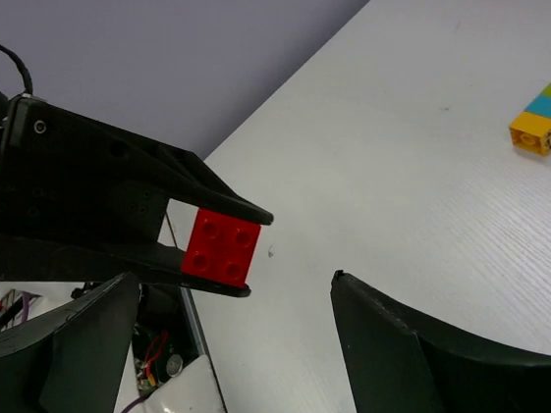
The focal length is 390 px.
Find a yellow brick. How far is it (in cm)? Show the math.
Position in the image: (529, 129)
Endpoints: (526, 150), (537, 115)
Apparent span = √((537 − 526)² + (150 − 115)²) = 37 px
True span ≈ 3.3 cm
Depth = focal length × true span ÷ apparent span = 390 × 3.3 ÷ 37 = 34.8 cm
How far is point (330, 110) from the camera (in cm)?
57.4
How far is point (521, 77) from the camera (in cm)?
40.7
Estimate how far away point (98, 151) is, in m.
0.17
